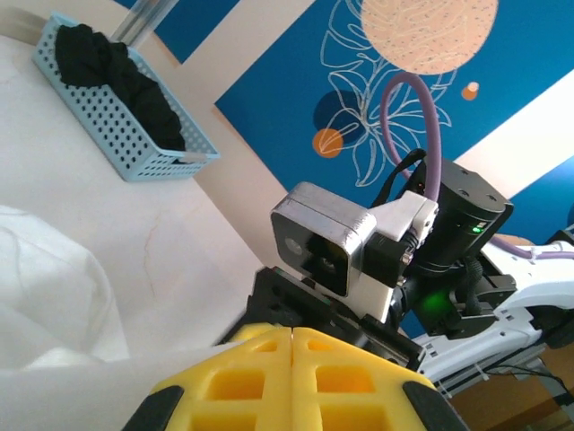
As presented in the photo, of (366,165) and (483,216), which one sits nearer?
(483,216)

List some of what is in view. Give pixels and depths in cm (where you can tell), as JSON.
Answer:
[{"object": "blue wall panel", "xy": [269, 72], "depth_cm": 72.4}, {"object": "looping purple cable", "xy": [421, 99]}, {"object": "light blue perforated plastic basket", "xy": [134, 148], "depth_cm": 52.6}, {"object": "pale table", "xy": [170, 224], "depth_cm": 56.8}, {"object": "crumpled black garment", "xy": [108, 67], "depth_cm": 50.8}]

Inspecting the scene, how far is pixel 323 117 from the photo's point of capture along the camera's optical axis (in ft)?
2.35

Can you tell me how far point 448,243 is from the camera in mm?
212

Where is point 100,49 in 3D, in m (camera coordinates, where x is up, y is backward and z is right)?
(0.244, -0.516, -0.276)

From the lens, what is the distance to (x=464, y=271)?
0.833 ft

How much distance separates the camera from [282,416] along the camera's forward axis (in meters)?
0.06

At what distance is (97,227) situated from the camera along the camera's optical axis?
1.438ft

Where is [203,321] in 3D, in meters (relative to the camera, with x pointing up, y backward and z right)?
(-0.145, -0.477, -0.114)

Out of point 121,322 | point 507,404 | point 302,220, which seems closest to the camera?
point 302,220

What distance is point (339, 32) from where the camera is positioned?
0.68m

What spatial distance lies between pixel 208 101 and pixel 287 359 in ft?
2.49

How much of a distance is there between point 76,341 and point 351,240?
299mm

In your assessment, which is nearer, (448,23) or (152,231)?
(152,231)

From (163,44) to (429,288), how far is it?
75.1 centimetres

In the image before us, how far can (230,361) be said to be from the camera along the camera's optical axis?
0.241 ft

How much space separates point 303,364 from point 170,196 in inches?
23.48

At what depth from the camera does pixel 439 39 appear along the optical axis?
0.65m
